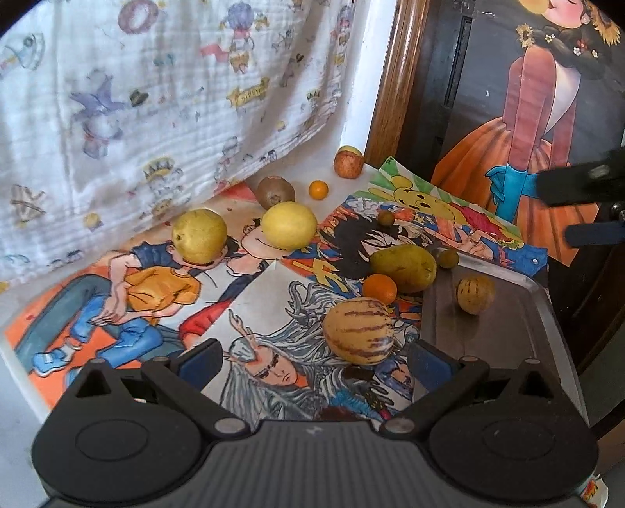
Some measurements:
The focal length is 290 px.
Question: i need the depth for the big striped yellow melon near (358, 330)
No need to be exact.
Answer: roughly 191 mm

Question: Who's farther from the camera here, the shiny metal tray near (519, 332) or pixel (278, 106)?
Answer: pixel (278, 106)

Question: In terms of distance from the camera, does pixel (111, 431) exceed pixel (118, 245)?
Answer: no

